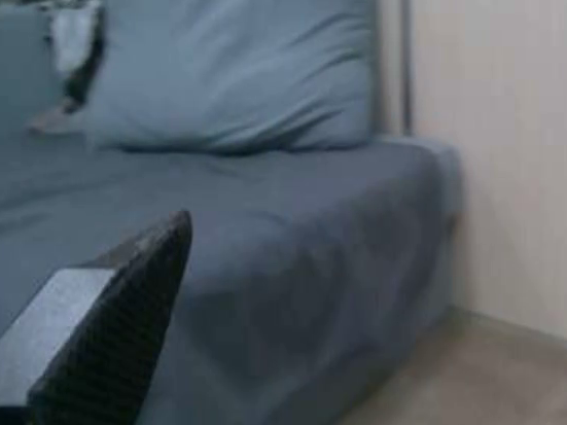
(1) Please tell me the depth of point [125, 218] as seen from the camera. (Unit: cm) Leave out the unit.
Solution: 74.0
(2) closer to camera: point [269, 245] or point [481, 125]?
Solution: point [269, 245]
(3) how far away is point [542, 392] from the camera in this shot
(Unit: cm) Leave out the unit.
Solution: 81.1
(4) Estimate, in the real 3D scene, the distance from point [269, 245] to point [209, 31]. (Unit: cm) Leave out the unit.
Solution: 57.0
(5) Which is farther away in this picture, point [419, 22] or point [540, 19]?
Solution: point [419, 22]
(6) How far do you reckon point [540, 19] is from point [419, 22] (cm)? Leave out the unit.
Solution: 25.7
